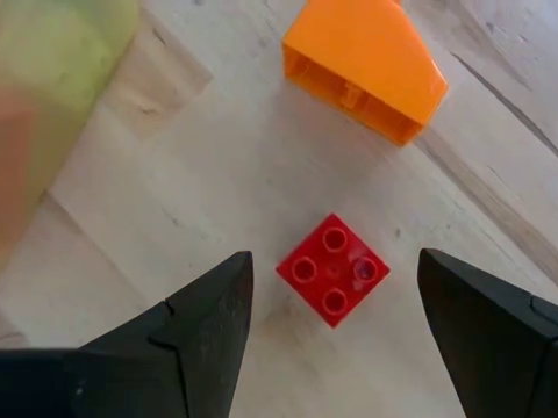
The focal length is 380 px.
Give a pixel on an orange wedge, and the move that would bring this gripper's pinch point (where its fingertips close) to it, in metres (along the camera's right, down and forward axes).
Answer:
[367, 64], offset (0.014, -0.072, 0.031)

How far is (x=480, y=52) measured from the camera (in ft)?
0.55

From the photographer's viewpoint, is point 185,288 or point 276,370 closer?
point 185,288

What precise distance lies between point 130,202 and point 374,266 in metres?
0.11

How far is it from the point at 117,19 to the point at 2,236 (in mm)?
100

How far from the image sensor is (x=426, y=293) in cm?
10.0

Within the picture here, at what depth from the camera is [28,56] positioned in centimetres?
13.0

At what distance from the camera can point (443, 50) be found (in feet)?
0.56

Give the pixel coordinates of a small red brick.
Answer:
(334, 269)

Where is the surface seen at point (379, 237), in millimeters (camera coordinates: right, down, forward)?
(44, 12, 162)

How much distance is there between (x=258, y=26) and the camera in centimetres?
17.6

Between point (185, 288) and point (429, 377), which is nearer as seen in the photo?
point (185, 288)

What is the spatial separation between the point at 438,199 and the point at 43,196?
6.79 inches

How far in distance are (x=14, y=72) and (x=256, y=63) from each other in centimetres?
9.0

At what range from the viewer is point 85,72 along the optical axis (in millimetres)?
157

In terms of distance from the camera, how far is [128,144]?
0.568 ft

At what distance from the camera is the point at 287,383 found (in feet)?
0.52

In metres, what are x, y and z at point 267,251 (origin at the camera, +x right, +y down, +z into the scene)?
(-0.004, 0.018, 0.165)
